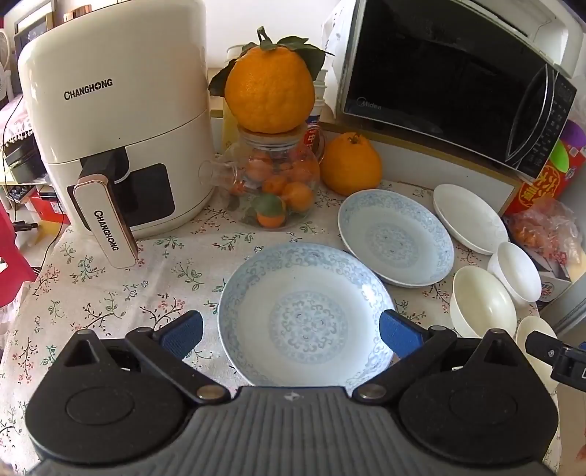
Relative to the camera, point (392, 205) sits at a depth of 41.5 cm.
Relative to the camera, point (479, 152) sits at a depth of 38.8 cm.
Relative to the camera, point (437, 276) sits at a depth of 32.2 cm.
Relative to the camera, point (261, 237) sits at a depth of 34.4 cm.
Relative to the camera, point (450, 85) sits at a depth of 31.9 cm.
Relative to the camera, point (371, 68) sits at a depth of 32.2 cm.
